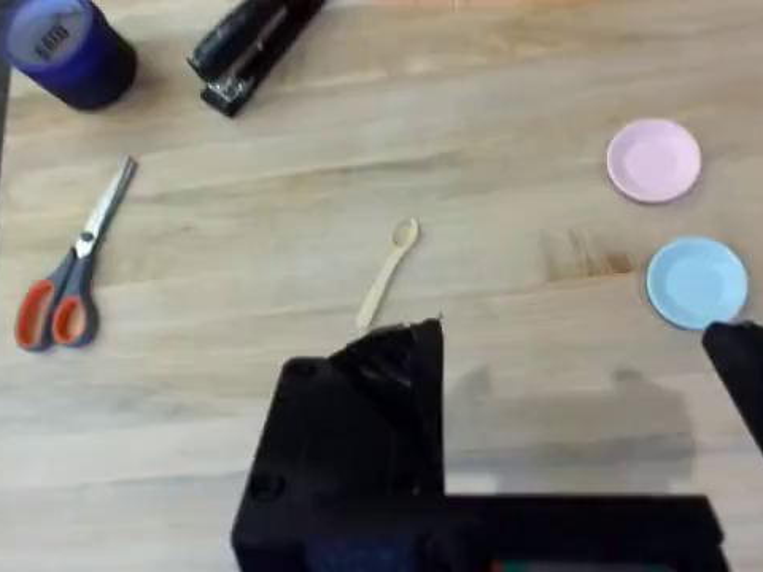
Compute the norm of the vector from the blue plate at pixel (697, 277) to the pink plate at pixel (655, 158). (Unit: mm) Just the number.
113
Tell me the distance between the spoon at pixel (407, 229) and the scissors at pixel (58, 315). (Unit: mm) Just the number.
339
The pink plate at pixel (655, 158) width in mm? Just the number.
78
